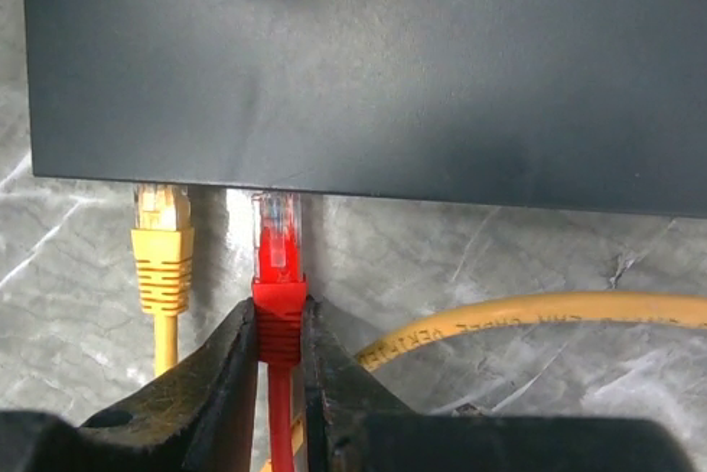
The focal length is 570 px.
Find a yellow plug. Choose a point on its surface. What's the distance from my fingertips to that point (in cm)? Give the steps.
Where the fingertips would meet: pixel (279, 315), depth ≈ 14.9 cm
Yellow plug: pixel (162, 240), depth ≈ 13.7 cm
Ahead = object depth − fingertip depth = 13.7 − 14.9 = -1.2 cm
Right of the fingertips ≈ -2.8 cm
Down from the fingertips ≈ -2.0 cm
Distance = √(ahead² + right² + down²) = √((-1.2)² + (-2.8)² + (-2.0)²) = 3.6 cm
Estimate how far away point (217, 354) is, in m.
0.105
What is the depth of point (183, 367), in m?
0.098
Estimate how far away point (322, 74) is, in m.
0.114
